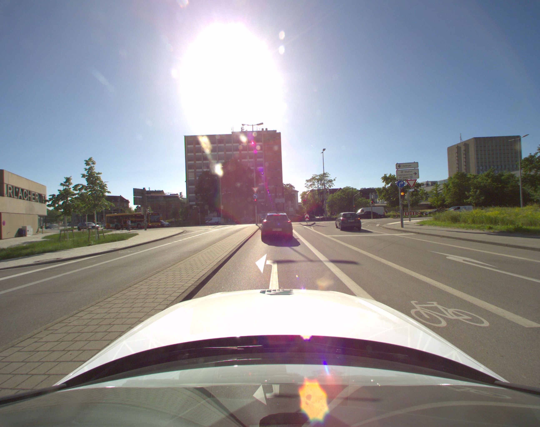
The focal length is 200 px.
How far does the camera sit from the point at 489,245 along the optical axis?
8.48 meters

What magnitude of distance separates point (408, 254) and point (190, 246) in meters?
9.40

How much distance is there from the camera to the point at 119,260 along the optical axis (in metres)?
7.71

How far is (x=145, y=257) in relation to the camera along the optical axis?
7.90m

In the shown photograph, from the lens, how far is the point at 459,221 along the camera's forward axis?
15.4 meters

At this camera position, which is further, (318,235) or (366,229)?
(366,229)

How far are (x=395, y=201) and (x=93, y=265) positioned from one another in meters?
61.1

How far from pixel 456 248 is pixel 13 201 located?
134 feet

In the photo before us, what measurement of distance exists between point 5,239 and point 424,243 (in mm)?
37748

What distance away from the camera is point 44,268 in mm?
6984

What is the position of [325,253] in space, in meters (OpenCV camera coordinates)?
(1.93, 1.51, 7.50)

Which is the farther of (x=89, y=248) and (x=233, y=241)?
(x=89, y=248)

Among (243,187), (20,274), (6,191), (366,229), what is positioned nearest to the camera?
(20,274)

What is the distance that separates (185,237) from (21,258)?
25.2 ft

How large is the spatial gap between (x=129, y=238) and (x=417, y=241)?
20164 mm

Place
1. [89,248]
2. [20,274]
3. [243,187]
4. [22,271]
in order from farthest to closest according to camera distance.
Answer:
[243,187], [89,248], [22,271], [20,274]

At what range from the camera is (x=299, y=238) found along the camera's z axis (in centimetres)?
1219

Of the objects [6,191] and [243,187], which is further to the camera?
[243,187]

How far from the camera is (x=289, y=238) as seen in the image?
36.9ft

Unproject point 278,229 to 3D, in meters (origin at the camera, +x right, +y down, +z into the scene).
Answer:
(0.27, 0.90, 11.00)

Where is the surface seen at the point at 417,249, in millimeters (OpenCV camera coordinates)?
(5671, 1440, 7958)

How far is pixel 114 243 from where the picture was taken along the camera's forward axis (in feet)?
42.7

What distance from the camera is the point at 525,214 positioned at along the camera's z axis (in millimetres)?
11753
